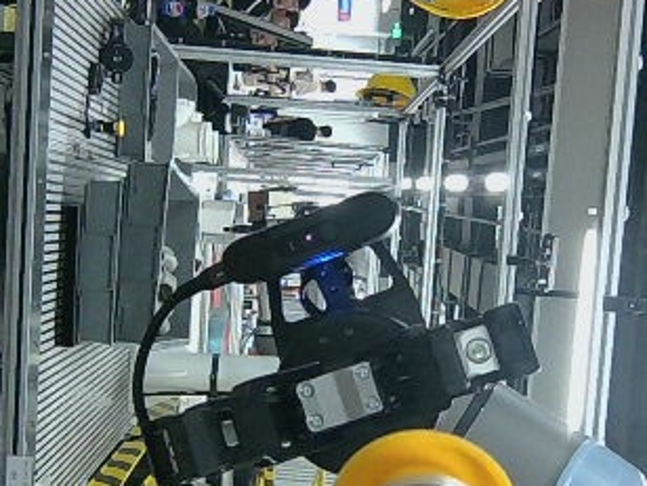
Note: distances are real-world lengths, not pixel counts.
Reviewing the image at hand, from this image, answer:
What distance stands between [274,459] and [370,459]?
0.189 metres

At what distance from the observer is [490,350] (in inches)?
13.35

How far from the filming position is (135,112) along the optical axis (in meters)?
2.312

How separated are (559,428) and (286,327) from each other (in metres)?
0.198

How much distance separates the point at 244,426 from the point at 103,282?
1672 mm

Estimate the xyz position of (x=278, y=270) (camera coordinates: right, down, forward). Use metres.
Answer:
(-0.020, 0.012, 0.432)

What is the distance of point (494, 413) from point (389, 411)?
17.8 cm

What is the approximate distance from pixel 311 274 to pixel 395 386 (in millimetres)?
89

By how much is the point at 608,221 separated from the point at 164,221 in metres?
1.187

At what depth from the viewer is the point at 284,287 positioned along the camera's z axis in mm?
456

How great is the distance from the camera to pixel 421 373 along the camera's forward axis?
1.187ft

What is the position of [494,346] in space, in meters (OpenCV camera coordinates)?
(0.060, 0.036, 0.339)

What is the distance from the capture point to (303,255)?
1.430ft

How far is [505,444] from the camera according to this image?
0.524 meters

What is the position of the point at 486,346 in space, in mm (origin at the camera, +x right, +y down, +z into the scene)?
(57, 36, 339)

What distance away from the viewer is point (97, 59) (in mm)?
2169

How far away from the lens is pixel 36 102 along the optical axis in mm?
1808

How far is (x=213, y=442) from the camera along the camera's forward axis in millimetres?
349
